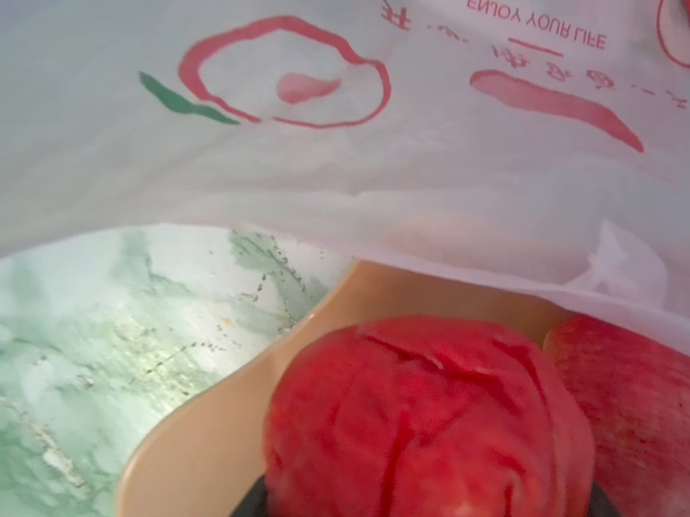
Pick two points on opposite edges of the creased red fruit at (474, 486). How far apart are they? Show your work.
Physical span ≈ 5.2 cm
Opposite edges: (267, 486), (589, 486)
Span in pixels = 589 − 267 = 322 px
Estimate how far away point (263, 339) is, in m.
0.19
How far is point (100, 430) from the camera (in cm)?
18.1
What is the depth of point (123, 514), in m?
0.12
